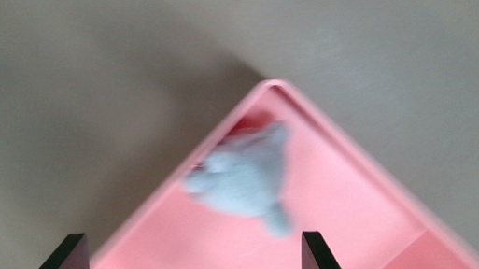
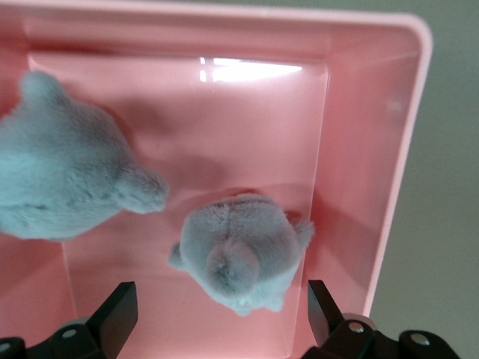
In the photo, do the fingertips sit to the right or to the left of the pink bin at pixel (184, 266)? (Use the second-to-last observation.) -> right
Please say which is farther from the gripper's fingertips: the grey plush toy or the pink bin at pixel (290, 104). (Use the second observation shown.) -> the pink bin
